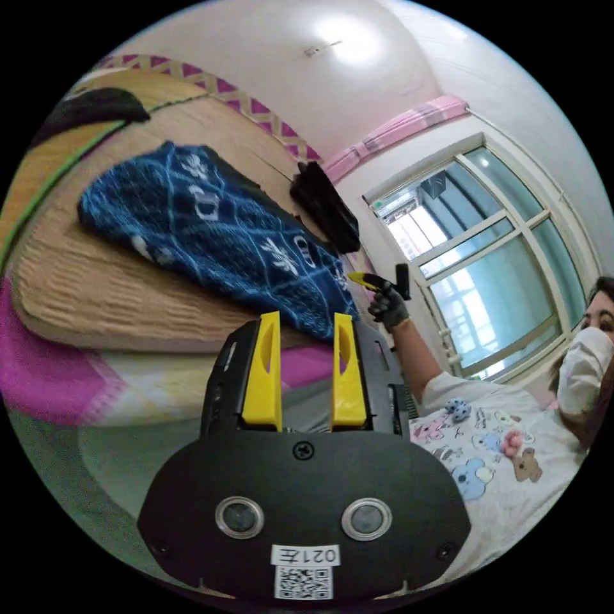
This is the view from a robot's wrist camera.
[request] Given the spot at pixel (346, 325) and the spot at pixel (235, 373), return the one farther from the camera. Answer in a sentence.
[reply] That would be the spot at pixel (346, 325).
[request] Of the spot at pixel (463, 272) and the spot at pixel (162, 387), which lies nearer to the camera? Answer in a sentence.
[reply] The nearer one is the spot at pixel (162, 387).
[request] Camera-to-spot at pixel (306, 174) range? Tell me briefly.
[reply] Approximately 0.525 meters.
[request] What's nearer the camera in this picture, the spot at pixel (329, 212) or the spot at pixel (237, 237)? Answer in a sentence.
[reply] That's the spot at pixel (237, 237).
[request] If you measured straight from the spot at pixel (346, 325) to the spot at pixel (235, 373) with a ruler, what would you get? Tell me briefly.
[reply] Somewhere around 0.067 meters.
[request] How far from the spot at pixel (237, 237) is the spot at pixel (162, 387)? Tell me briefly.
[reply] ~0.192 meters
